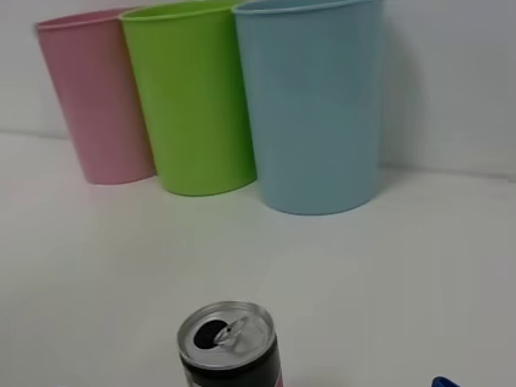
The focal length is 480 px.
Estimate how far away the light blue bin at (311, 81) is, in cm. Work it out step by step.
Physical span ≈ 14.5 cm
Edge pixels: (249, 113), (380, 94)
Span in the image = sqrt((380 - 249)^2 + (113 - 94)^2) = 132 px
Distance from the camera = focal length * physical span / span in the image = 480 * 14.5 / 132 = 52.7 cm
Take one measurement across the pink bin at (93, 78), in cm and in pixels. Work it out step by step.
Physical span ≈ 26.0 cm
Edge pixels: (79, 15), (111, 183)
Span in the image = sqrt((111 - 79)^2 + (183 - 15)^2) = 171 px
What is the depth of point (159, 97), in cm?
58.5
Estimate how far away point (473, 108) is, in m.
0.567
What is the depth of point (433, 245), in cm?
48.2
